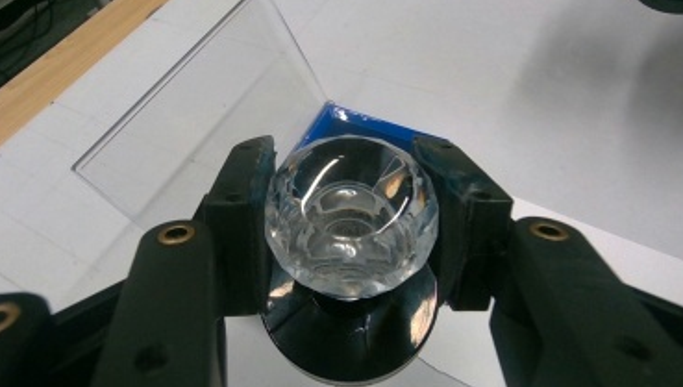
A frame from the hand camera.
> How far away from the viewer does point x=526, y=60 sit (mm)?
299 millimetres
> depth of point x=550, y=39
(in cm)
30.9 centimetres
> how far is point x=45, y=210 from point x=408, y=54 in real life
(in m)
0.282 metres
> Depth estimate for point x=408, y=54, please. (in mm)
313 millimetres
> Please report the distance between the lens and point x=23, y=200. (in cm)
26.5 centimetres
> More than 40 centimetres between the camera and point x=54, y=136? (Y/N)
N
